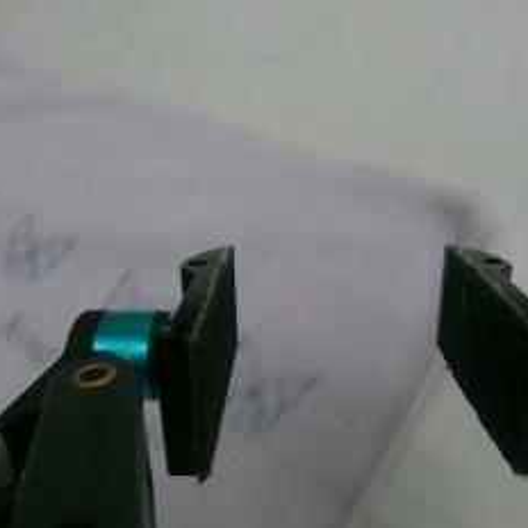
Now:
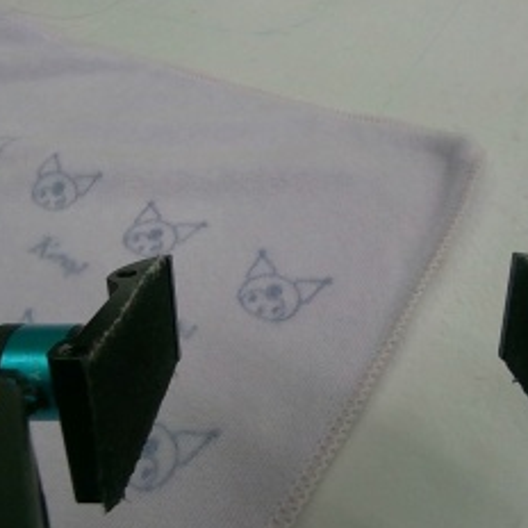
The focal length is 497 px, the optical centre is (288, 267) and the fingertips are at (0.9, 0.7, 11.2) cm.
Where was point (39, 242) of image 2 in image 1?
[8, 320]
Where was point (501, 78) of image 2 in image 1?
[522, 115]
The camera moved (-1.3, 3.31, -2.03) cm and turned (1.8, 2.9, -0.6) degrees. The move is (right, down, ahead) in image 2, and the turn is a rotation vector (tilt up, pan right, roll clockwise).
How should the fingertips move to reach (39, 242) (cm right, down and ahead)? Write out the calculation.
In image 1: (8, 320)
Lens distortion: small
Without the rotation = (8, 320) rotated by (-1.8, -2.9, 0.6) degrees = (-28, 335)
Shift in y = 335 - 242 = 93 px
Pixels from centre = 335 - 267 = 68 px
Depth = (focal length * move down - pixels from centre * move ahead) / shift = (497 * 3.31 - 68 * (-2.03)) / 93 = (1645.07 - (-138.04)) / 93 = 1783.11 / 93 = 19.2 cm
Right of the camera = (x - centre x) * depth / focal length = (39 - 288) * 19.2 / 497 = -9.6 cm
Down from the camera = (y - centre y) * depth / focal length = (242 - 267) * 19.2 / 497 = -1.0 cm
From the fingertips = (right, down, depth) - fingertips = (-9.6, -1.0, 19.2) - (0.9, 0.7, 11.2) = (-10.5, -1.7, 8.0) cm
Between the fingers? no
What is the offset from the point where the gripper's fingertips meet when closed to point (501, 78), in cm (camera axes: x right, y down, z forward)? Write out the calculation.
In image 1: (522, 115)
Lens distortion: small
Without the rotation = (522, 115) rotated by (-1.8, -2.9, 0.6) degrees = (491, 137)
Shift in y = 137 - 78 = 59 px
Pixels from centre = 137 - 267 = -130 px
Depth = (focal length * move down - pixels from centre * move ahead) / shift = (497 * 3.31 - (-130) * (-2.03)) / 59 = (1645.07 - 263.9) / 59 = 1381.17 / 59 = 23.4 cm
Right of the camera: about 10.1 cm
Down from the camera: about -9.0 cm
From the fingertips = (right, down, depth) - fingertips = (10.1, -9.0, 23.4) - (0.9, 0.7, 11.2) = (9.2, -9.7, 12.2) cm
Between the fingers? no
